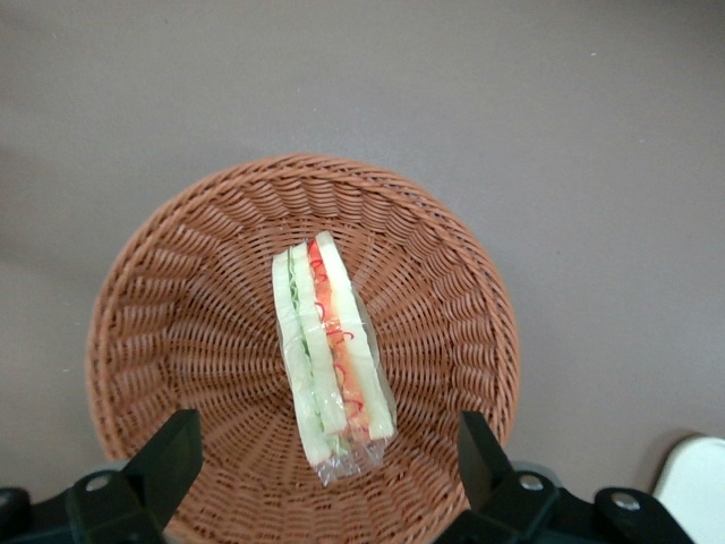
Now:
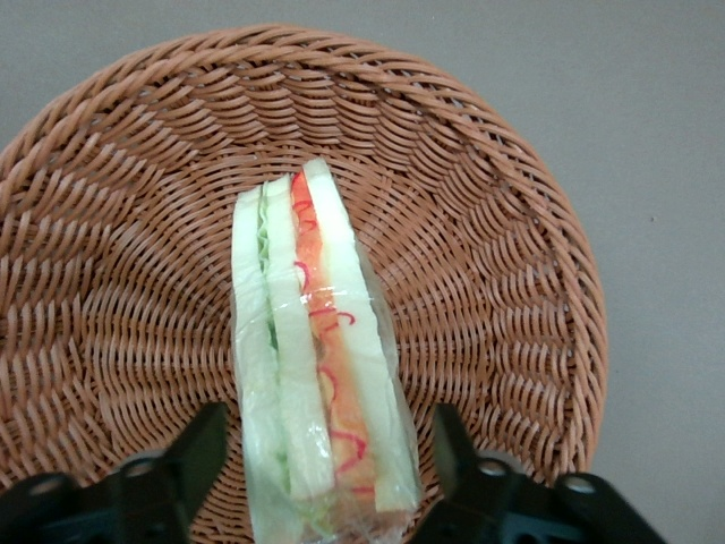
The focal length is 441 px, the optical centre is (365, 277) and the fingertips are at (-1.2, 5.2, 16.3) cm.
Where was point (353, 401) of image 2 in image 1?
[355, 382]
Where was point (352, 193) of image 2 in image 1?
[348, 249]
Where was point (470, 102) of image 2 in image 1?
[421, 195]
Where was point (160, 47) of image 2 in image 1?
[224, 171]
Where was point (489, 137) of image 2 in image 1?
[434, 215]
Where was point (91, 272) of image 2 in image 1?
[173, 311]
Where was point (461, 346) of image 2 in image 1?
[428, 349]
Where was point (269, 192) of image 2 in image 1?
[294, 255]
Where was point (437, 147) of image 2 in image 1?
[402, 220]
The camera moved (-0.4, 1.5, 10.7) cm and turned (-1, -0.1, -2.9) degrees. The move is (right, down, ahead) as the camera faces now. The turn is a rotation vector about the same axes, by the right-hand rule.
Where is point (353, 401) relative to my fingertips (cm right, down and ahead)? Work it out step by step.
Match in image 1: (355, 382)
Lens distortion: small
With the camera's turn undone = (355, 382) rotated by (1, 0.1, 2.9) degrees = (351, 373)
Disparity in y = 373 - 401 = -28 px
Pixels from centre = 373 - 277 = 96 px
Depth = (focal length * move down - pixels from centre * move ahead) / disparity = (441 * 1.5 - 96 * 10.7) / (-28) = (661.5 - 1027.2) / (-28) = -365.7 / (-28) = 13.1 cm
Right of the camera = (x - centre x) * depth / focal length = (353 - 365) * 13.1 / 441 = -0.4 cm
Down from the camera = (y - centre y) * depth / focal length = (401 - 277) * 13.1 / 441 = 3.7 cm
From the fingertips = (right, down, depth) - fingertips = (-0.4, 3.7, 13.1) - (-1.2, 5.2, 16.3) = (0.8, -1.5, -3.2) cm
Between the fingers? no
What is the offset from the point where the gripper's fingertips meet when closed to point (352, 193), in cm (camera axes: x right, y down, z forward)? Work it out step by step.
Match in image 1: (348, 249)
Lens distortion: small
With the camera's turn undone = (348, 249) rotated by (1, 0.1, 2.9) degrees = (350, 240)
Disparity in y = 240 - 193 = 47 px
Pixels from centre = 240 - 277 = -37 px
Depth = (focal length * move down - pixels from centre * move ahead) / disparity = (441 * 1.5 - (-37) * 10.7) / 47 = (661.5 - (-395.9)) / 47 = 1057.4 / 47 = 22.5 cm
Right of the camera = (x - centre x) * depth / focal length = (352 - 365) * 22.5 / 441 = -0.7 cm
Down from the camera = (y - centre y) * depth / focal length = (193 - 277) * 22.5 / 441 = -4.3 cm
From the fingertips = (right, down, depth) - fingertips = (-0.7, -4.3, 22.5) - (-1.2, 5.2, 16.3) = (0.5, -9.5, 6.2) cm
Between the fingers? no
